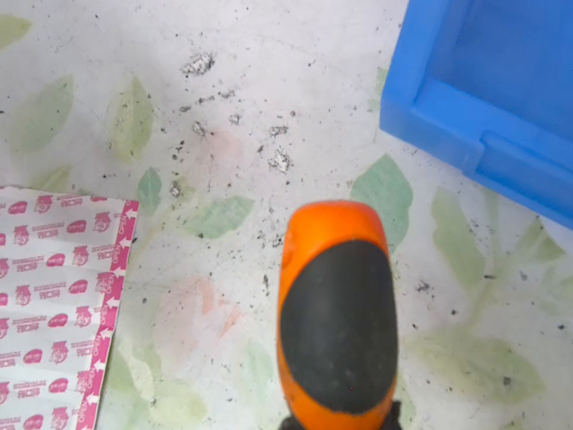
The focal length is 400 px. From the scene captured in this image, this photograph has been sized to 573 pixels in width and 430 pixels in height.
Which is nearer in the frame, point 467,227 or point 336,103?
point 467,227

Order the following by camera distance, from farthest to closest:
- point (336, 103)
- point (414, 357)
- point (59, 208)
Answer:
point (59, 208), point (336, 103), point (414, 357)

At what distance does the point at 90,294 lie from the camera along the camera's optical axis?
213mm

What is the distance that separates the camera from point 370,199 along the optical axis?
0.191 meters

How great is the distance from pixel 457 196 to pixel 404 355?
0.242ft

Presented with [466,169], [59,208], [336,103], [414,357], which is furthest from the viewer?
[59,208]

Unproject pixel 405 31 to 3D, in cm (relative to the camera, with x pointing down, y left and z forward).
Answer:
(-5.4, -3.8, 12.0)

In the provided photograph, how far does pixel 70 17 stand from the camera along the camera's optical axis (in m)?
0.245

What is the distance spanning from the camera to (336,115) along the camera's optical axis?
0.201 m

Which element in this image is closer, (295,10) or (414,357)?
(414,357)

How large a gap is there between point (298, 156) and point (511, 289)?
11.8 cm

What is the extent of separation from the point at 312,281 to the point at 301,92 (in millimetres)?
151

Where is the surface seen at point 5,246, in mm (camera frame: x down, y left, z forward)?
(15, 142, 228)

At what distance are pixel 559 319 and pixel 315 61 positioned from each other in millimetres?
166

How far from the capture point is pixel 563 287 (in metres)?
0.165

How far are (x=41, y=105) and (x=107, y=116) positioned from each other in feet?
0.131

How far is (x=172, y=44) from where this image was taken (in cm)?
22.8

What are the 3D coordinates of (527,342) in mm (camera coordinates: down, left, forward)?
(54, -109, 165)

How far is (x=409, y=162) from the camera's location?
18.9cm

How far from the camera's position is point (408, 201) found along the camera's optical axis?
0.612 feet

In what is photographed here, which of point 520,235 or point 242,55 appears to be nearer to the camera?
point 520,235

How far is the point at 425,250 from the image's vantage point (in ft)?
0.595

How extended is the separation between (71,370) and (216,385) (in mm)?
72
